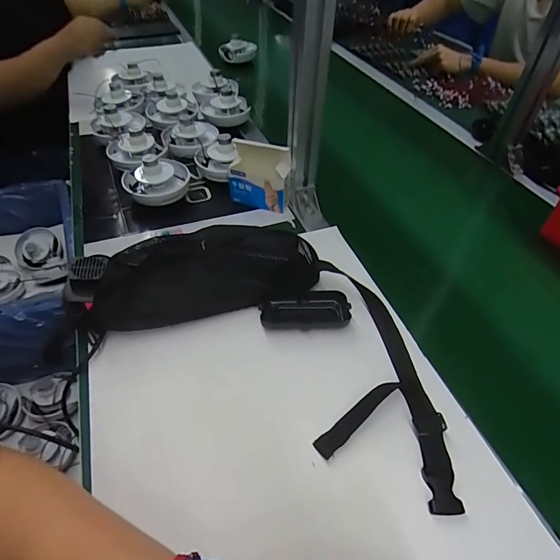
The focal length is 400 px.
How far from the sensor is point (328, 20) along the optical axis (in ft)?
1.608

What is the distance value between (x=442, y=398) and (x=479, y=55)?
99.6cm

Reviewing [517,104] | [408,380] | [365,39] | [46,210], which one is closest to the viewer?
[408,380]

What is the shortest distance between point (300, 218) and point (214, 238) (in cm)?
19.2

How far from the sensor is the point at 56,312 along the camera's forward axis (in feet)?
2.448

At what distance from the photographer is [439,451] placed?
1.273 ft

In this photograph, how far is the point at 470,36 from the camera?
1.279 metres

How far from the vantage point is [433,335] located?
1.163 meters

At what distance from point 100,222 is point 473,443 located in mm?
623

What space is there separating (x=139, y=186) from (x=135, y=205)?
0.114 feet

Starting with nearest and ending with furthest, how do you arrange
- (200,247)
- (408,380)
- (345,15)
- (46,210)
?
(408,380), (200,247), (46,210), (345,15)

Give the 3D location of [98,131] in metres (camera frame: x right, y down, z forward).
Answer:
(-0.388, -0.317, 0.848)

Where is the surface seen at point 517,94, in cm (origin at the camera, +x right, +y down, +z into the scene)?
(43.0, -33.5, 71.8)

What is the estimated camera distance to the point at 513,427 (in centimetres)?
103.4

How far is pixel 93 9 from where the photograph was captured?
1.754m

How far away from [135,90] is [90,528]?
1.002 meters

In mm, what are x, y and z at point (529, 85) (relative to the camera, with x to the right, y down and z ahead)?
(436, -341, 695)

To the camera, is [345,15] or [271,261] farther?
[345,15]

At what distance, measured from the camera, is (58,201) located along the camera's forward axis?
1.035m

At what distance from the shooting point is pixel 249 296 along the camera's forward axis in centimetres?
52.1

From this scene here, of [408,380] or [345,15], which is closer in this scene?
[408,380]

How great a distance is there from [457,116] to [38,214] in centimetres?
110.7

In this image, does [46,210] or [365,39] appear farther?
[365,39]
